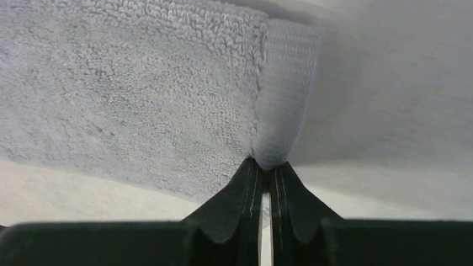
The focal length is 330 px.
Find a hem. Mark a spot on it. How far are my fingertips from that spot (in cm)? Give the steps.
Where the fingertips would meet: pixel (261, 161), depth ≈ 14.9 cm
Hem: pixel (282, 96), depth ≈ 11.3 cm
Ahead = object depth - fingertip depth = 11.3 - 14.9 = -3.6 cm
Right of the fingertips ≈ 0.8 cm
Down from the fingertips ≈ -2.7 cm
Distance = √(ahead² + right² + down²) = √((-3.6)² + 0.8² + (-2.7)²) = 4.6 cm
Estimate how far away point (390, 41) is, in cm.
9.4
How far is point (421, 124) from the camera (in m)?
0.116
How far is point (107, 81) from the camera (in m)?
0.126
